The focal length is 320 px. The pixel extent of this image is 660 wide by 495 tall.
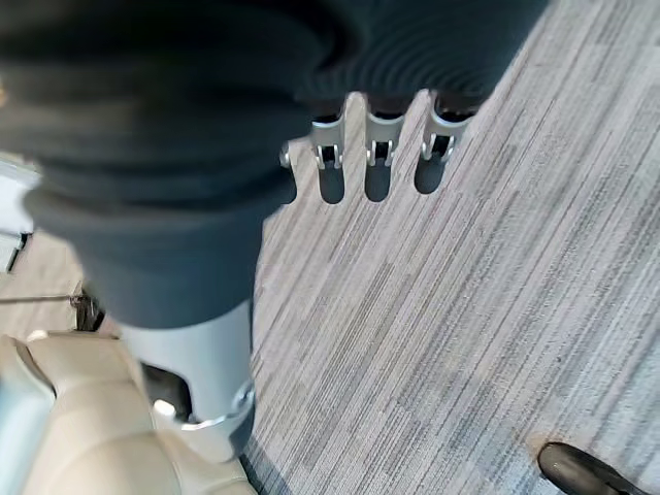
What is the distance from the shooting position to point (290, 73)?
5.3 centimetres

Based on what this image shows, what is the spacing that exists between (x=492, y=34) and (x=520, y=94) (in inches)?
30.53

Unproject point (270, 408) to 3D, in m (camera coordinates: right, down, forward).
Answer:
(-0.122, 0.395, 0.874)

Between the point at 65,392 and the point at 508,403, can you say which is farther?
the point at 65,392

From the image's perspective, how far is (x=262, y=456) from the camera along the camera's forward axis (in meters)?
0.853

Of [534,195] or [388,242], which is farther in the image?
[388,242]

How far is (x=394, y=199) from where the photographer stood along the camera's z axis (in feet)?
2.589

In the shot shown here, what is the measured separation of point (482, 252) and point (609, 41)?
44.3 cm

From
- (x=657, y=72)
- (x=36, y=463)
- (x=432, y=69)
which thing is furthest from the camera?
(x=36, y=463)

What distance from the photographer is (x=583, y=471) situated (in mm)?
477

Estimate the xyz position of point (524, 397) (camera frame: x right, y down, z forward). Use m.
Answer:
(0.350, 0.229, 0.552)

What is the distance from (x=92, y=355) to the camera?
912mm

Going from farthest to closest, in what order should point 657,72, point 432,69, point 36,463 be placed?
point 36,463 → point 657,72 → point 432,69

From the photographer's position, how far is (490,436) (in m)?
0.569

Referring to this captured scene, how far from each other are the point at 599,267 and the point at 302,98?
659mm

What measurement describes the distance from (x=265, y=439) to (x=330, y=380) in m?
0.261

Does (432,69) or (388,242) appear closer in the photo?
(432,69)

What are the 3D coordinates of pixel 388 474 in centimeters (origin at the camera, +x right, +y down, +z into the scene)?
(14.4, 42.8, 65.6)

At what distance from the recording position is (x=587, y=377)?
20.02 inches

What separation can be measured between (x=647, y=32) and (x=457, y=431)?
78.5 cm

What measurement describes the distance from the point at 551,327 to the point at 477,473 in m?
0.282

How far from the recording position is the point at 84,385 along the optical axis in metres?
0.810

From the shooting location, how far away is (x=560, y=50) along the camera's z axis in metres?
0.642
